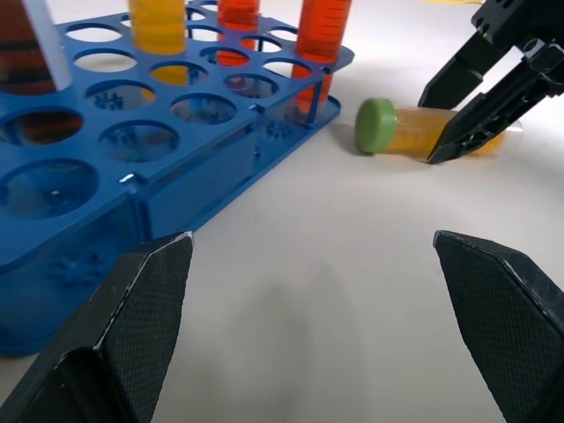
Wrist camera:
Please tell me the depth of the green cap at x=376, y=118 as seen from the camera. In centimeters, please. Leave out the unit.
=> 21.2
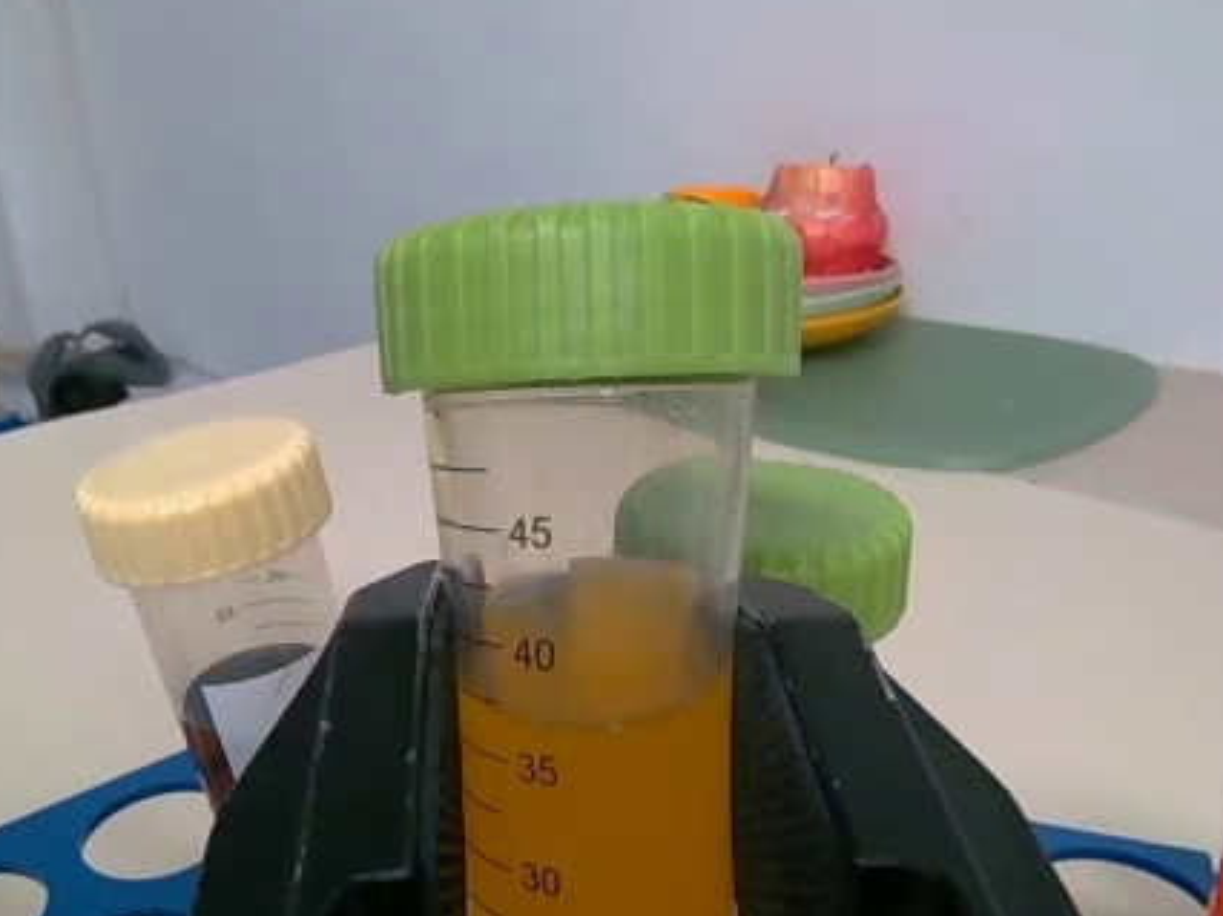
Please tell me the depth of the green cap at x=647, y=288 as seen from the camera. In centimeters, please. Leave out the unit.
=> 7.4
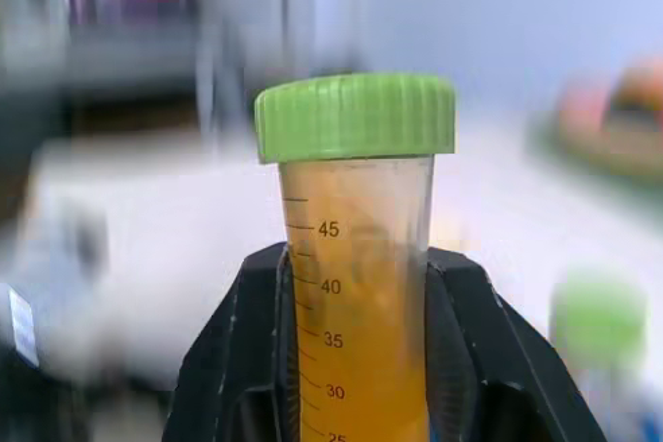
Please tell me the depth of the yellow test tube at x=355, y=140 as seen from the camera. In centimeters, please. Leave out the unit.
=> 7.7
